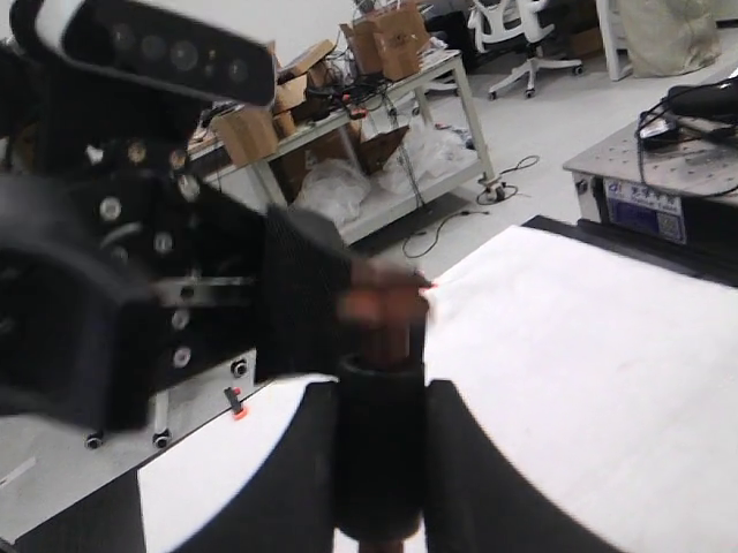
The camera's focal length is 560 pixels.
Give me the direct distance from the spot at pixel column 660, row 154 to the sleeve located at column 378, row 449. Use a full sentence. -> The distance from the spot at pixel column 660, row 154 to the sleeve located at column 378, row 449 is 73.1cm.
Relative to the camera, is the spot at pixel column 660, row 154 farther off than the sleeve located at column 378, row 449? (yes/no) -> Yes.
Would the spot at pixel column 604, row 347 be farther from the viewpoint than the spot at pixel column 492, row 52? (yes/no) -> No.
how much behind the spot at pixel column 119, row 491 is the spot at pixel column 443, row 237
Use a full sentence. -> The depth gap between the spot at pixel column 119, row 491 and the farther spot at pixel column 443, row 237 is 187.9cm.
